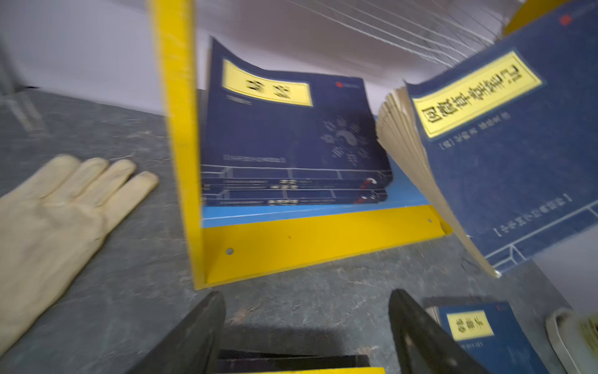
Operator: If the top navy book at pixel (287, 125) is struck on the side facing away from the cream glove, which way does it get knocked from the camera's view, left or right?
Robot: left
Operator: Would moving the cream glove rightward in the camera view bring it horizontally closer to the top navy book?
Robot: yes
